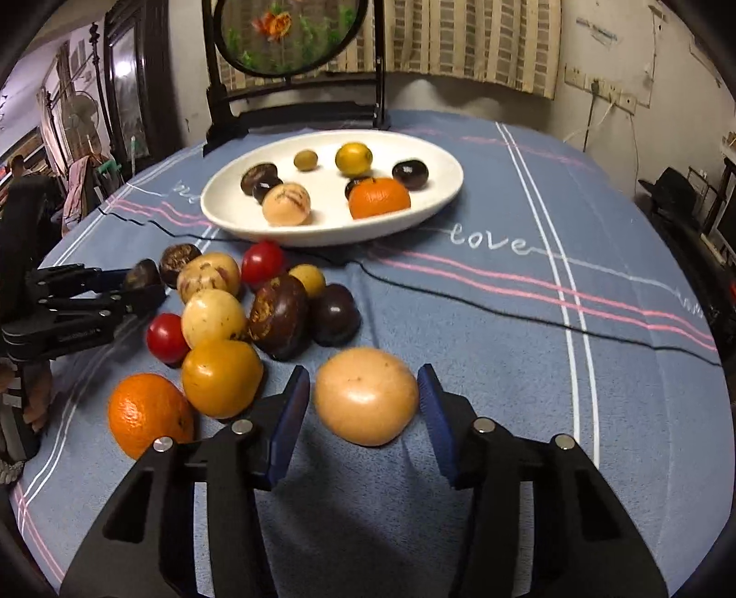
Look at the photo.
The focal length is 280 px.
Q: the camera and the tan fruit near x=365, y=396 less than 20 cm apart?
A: yes
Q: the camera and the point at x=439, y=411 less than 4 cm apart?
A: no
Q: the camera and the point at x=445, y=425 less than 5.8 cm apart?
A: no
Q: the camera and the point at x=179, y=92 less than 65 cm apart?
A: no
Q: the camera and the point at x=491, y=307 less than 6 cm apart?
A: no
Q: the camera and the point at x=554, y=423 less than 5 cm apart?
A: no
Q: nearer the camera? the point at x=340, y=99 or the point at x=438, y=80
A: the point at x=438, y=80
